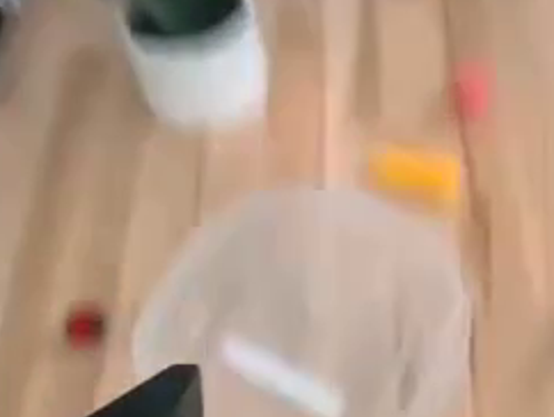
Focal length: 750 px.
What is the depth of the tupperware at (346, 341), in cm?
43.0
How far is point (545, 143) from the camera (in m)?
0.521
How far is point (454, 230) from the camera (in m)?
0.489
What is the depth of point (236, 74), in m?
0.524
